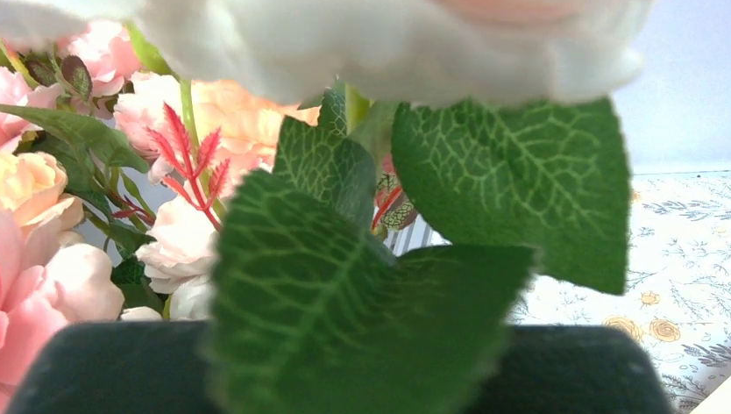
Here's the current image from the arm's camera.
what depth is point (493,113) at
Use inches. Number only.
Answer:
2.7
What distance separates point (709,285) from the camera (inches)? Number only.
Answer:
16.6
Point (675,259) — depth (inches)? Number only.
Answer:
17.8
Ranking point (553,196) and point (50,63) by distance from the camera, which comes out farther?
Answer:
point (50,63)
